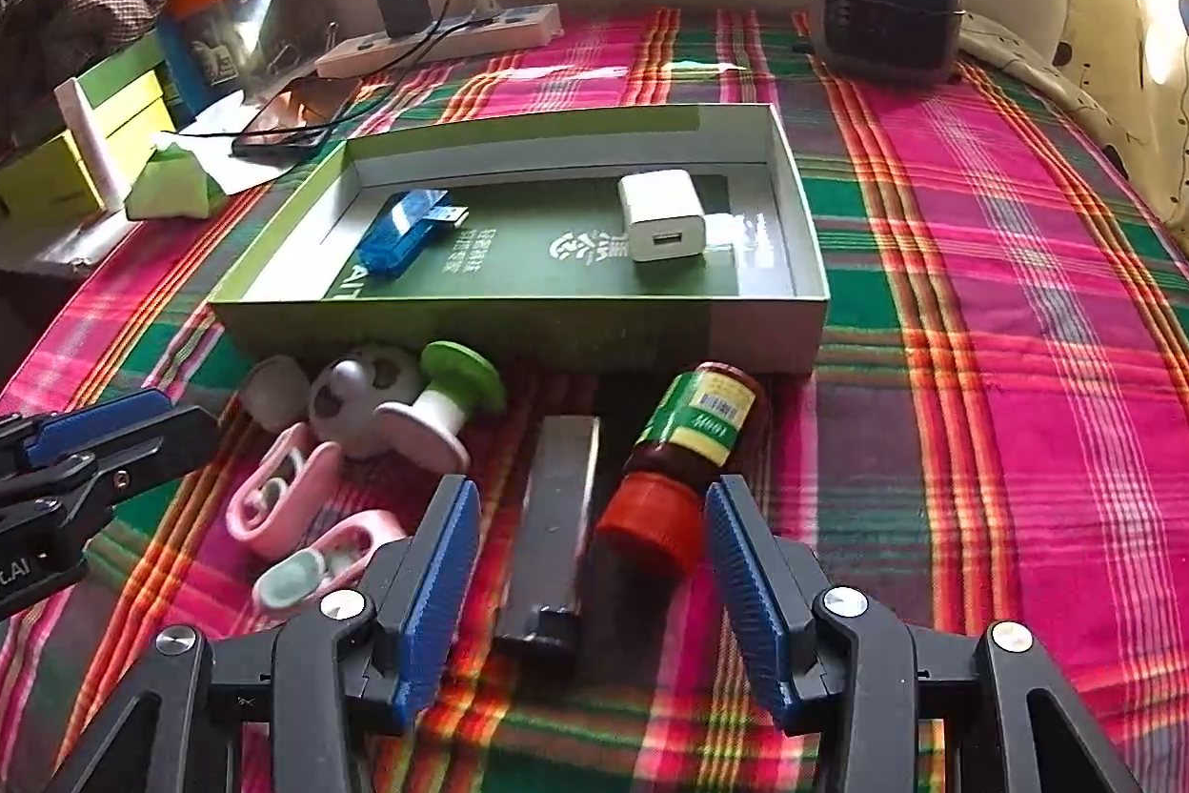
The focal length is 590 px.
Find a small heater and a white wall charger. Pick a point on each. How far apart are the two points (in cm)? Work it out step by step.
Small heater: at (884, 10), depth ≈ 33.1 cm
White wall charger: at (662, 209), depth ≈ 23.4 cm
Gap in the image plane ≈ 25.8 cm
Depth gap = 33.1 − 23.4 = 9.7 cm
Straight-line distance = √(gap in the image plane² + depth gap²) = √(25.8² + 9.7²) = 27.6 cm
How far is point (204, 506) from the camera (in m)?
0.18
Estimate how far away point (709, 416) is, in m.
0.15
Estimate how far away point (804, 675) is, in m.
0.07
